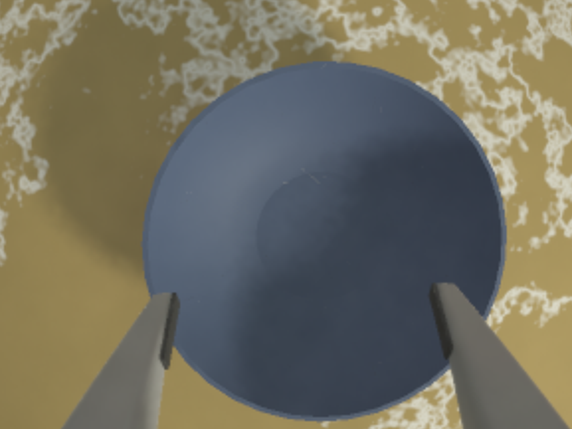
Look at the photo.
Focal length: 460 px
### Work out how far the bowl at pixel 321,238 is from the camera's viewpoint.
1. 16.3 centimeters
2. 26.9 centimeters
2. 26.9 centimeters

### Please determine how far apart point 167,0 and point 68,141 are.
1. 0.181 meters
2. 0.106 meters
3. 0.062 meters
2. 0.106 meters

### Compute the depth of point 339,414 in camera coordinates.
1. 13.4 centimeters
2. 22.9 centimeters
2. 22.9 centimeters

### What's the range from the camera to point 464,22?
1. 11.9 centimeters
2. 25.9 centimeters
2. 25.9 centimeters

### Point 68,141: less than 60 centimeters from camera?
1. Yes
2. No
1. Yes

